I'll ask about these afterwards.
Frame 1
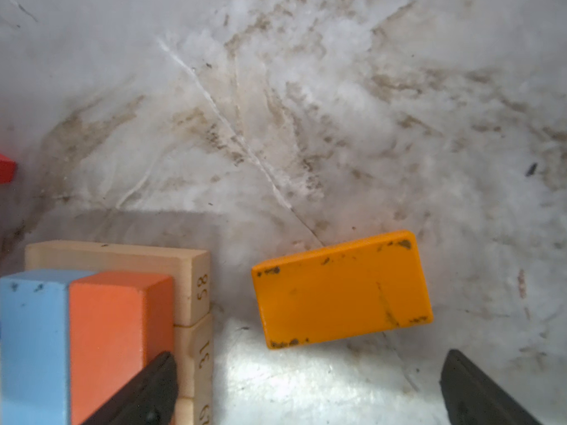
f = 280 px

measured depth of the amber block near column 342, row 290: 9.5 cm
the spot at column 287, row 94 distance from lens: 11.0 cm
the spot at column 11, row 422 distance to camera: 10.9 cm
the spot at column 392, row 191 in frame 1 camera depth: 10.2 cm
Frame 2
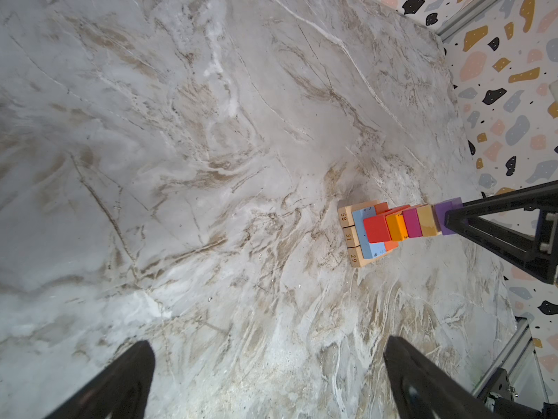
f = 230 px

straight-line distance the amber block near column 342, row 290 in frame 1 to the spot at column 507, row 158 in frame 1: 7.2 cm
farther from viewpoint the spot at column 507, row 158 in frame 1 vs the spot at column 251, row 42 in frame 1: The spot at column 251, row 42 in frame 1
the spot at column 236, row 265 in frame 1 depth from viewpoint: 11.9 cm
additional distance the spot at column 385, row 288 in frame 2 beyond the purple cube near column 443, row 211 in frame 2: 10.9 cm
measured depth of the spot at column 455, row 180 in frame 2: 53.7 cm
